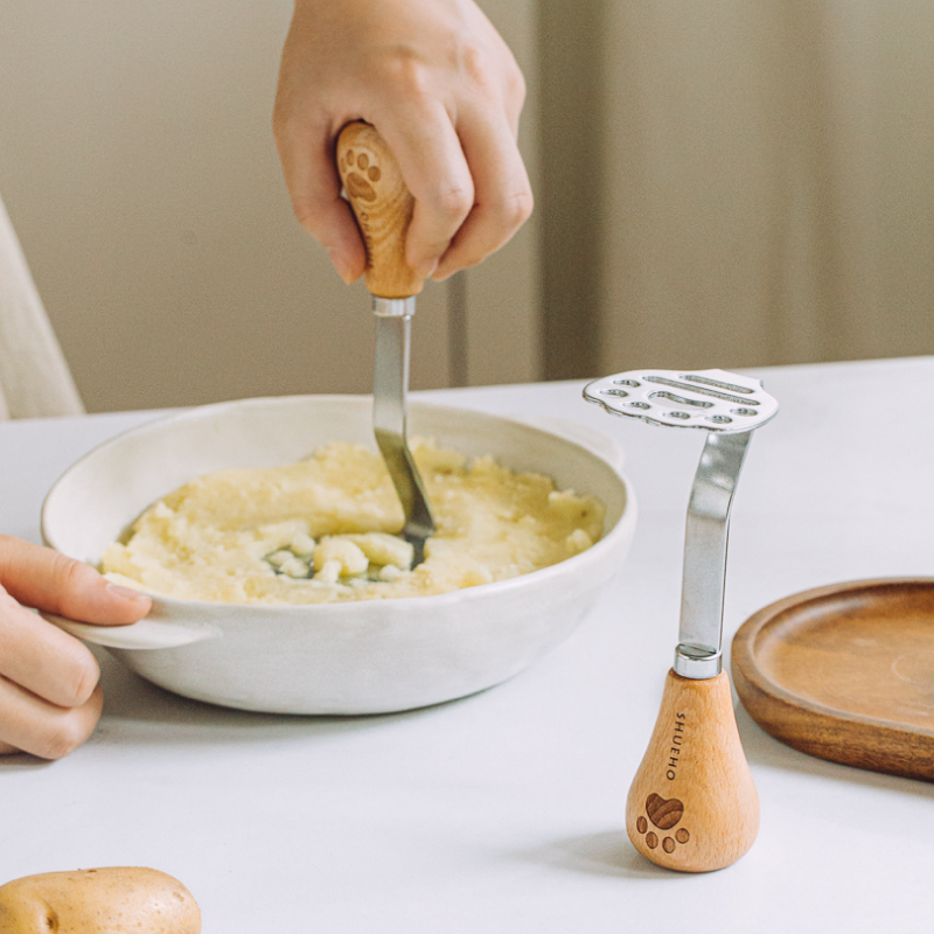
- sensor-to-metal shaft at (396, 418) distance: 66.2 cm
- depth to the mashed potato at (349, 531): 67.5 cm
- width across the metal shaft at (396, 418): 1.2 cm
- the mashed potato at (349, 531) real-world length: 19.4 cm
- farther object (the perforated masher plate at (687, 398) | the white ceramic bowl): the white ceramic bowl
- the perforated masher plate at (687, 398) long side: 5.3 cm
